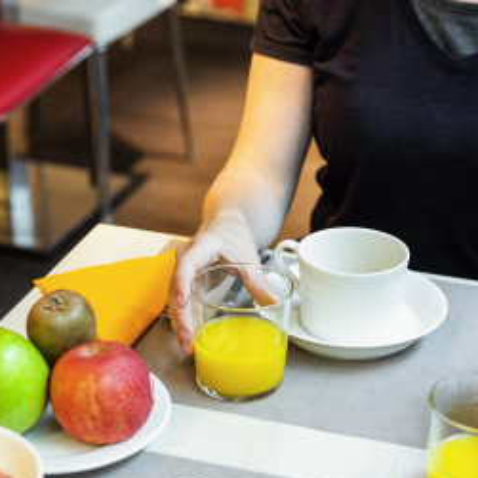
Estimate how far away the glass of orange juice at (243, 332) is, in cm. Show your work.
Edge pixels: (243, 264), (243, 400)
True size ~ 13.9 cm
Size in pixels = 400 - 264 = 136 px
Focal length ~ 1170 px
Distance from the camera = focal length * true size / size in pixels = 1170 * 13.9 / 136 = 119.6 cm
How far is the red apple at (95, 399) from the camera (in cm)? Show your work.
Edge pixels: (98, 340), (98, 446)
True size ~ 9.8 cm
Size in pixels = 446 - 340 = 106 px
Distance from the camera = focal length * true size / size in pixels = 1170 * 9.8 / 106 = 108.2 cm
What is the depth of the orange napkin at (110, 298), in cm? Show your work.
Edge pixels: (35, 287), (176, 259)
True size ~ 16.3 cm
Size in pixels = sqrt((176 - 35)**2 + (287 - 259)**2) = 144 px
Distance from the camera = focal length * true size / size in pixels = 1170 * 16.3 / 144 = 132.4 cm
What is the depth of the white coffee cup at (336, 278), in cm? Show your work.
Edge pixels: (278, 248), (408, 248)
True size ~ 14.0 cm
Size in pixels = 408 - 278 = 130 px
Distance from the camera = focal length * true size / size in pixels = 1170 * 14.0 / 130 = 126.0 cm
